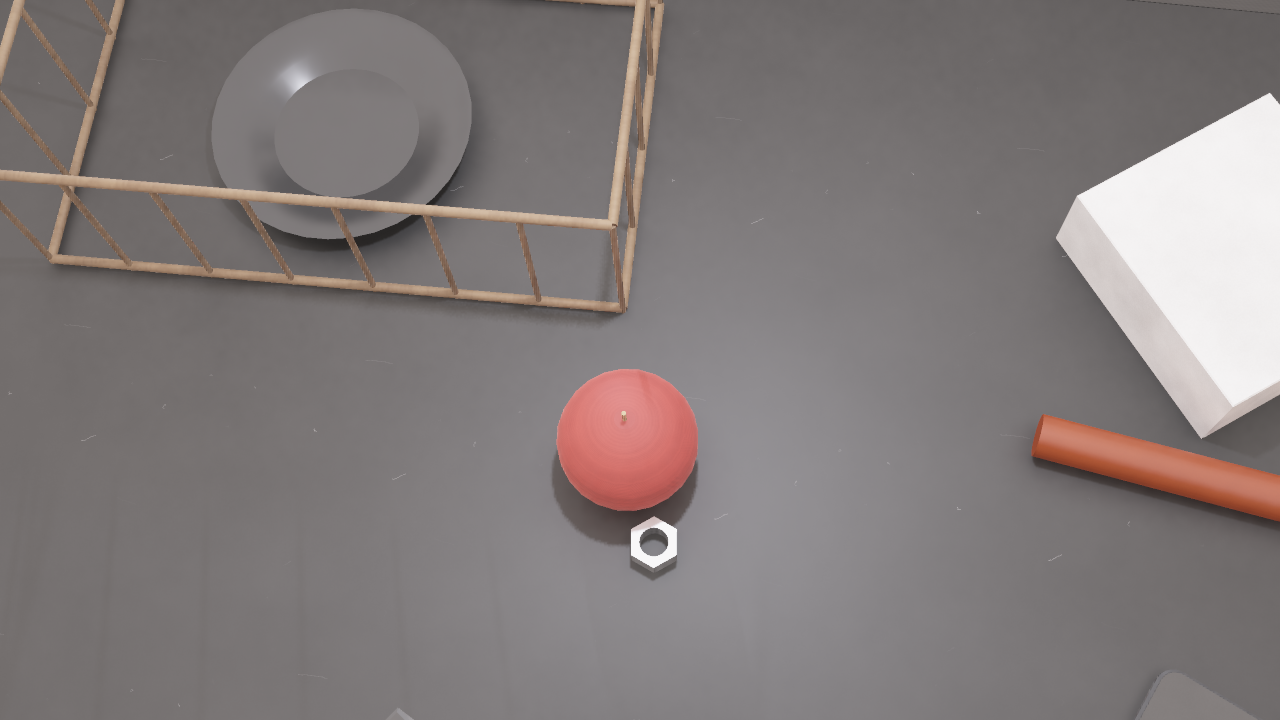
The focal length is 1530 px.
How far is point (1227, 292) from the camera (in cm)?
85.1
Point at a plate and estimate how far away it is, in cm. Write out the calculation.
Position in the image: (342, 119)
Edge pixels: (220, 92), (471, 113)
Span in the image = sqrt((471 - 220)^2 + (113 - 92)^2) = 252 px
Real span: about 16.1 cm
Depth = focal length * real span / span in the image = 1530 * 16.1 / 252 = 97.8 cm
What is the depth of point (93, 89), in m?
0.985
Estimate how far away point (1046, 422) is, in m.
0.863
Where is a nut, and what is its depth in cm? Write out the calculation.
Position in the image: (649, 529)
Edge pixels: (654, 517), (654, 572)
Span in the image = 572 - 517 = 55 px
Real span: about 3.1 cm
Depth = focal length * real span / span in the image = 1530 * 3.1 / 55 = 86.2 cm
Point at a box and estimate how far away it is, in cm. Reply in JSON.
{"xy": [1194, 262], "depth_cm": 85.8}
